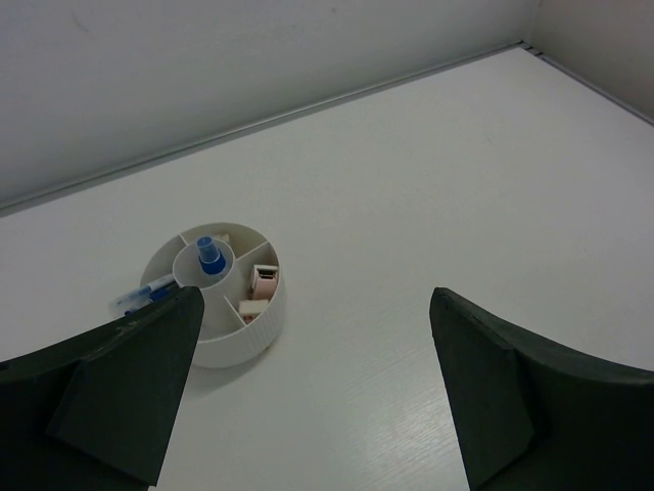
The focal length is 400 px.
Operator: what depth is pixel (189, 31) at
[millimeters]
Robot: ~608 millimeters.
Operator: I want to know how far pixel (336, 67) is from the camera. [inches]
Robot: ~30 inches.
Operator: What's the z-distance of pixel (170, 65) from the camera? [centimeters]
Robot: ~63 centimeters.
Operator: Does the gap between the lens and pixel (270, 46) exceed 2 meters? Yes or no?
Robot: No.
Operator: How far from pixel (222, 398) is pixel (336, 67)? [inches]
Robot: ~25 inches.
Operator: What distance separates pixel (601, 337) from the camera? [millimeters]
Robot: ~458 millimeters.
